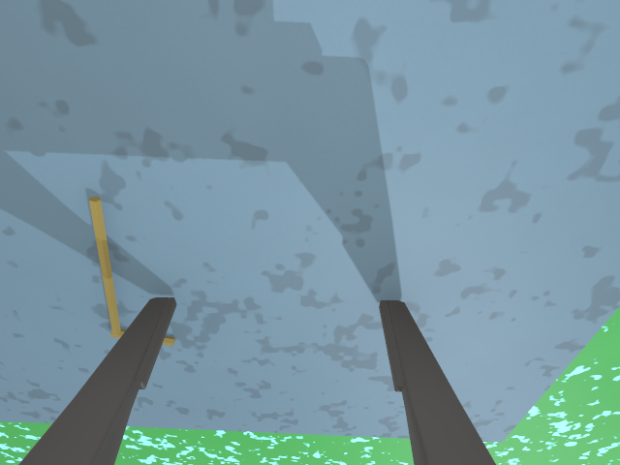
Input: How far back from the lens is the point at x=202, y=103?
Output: Looks like 0.085 meters.
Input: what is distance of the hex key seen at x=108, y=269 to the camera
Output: 0.116 meters from the camera.
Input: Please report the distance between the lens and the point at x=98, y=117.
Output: 0.088 meters, roughly.
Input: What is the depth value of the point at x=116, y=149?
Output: Around 0.093 meters.
